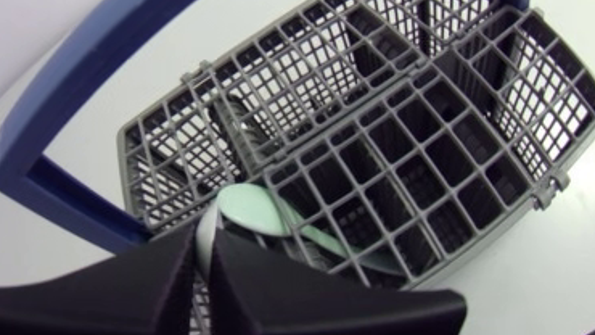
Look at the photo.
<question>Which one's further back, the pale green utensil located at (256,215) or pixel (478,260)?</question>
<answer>Pixel (478,260)</answer>
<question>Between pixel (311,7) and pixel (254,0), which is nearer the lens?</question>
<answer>Pixel (311,7)</answer>
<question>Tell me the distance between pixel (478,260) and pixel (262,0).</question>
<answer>328 mm</answer>
